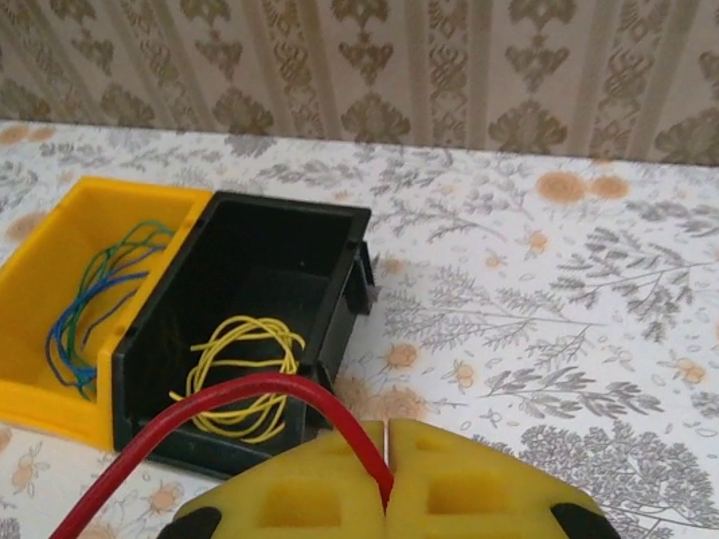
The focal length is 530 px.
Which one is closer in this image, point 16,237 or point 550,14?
point 550,14

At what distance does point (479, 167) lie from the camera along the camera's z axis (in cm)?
47.8

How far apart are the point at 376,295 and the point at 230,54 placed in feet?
0.879

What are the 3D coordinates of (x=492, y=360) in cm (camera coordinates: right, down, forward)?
(9.1, 6.2, 35.9)

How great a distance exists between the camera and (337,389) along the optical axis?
1.192 ft

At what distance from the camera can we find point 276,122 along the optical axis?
1.753ft

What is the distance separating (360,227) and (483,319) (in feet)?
0.376

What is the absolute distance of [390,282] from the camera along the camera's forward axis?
0.411m

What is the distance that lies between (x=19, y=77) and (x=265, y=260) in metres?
0.397

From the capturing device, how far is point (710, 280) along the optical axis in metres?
0.372

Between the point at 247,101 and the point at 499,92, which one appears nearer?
the point at 499,92

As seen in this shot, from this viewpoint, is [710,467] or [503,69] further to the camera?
[503,69]

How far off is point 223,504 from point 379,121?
0.465 meters

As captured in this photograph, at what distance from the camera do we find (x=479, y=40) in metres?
0.409

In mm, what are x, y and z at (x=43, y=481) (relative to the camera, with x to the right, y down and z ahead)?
(-206, 139, 353)

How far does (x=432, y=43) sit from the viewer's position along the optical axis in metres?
0.422

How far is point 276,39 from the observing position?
1.502ft
